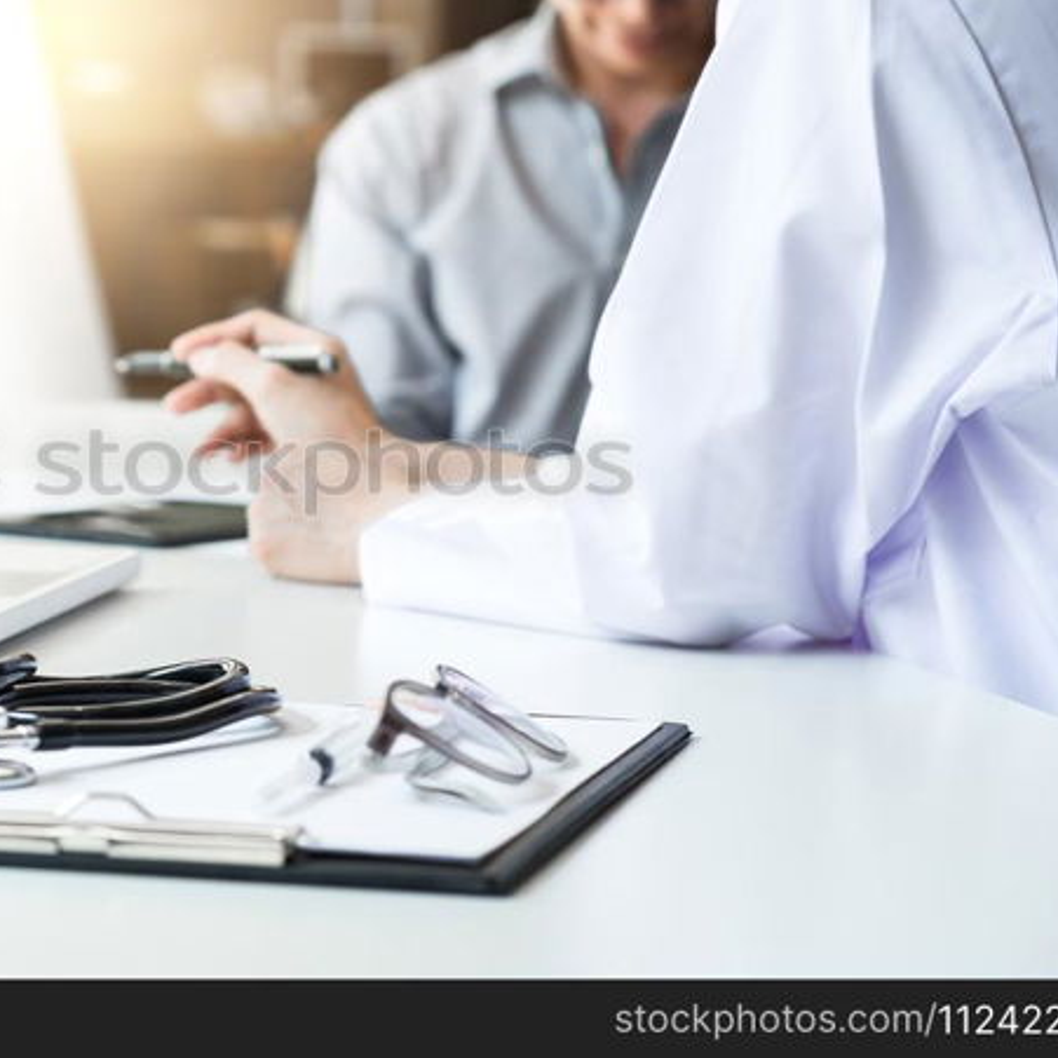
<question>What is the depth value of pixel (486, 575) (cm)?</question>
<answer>about 135.9 cm</answer>
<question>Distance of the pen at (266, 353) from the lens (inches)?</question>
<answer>about 65.9 in</answer>
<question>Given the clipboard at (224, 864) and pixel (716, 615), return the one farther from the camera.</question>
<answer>pixel (716, 615)</answer>
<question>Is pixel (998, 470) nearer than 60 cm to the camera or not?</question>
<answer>nope</answer>
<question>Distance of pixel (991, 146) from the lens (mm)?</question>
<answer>about 1223 mm</answer>
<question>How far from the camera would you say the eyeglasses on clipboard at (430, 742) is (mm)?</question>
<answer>about 950 mm</answer>
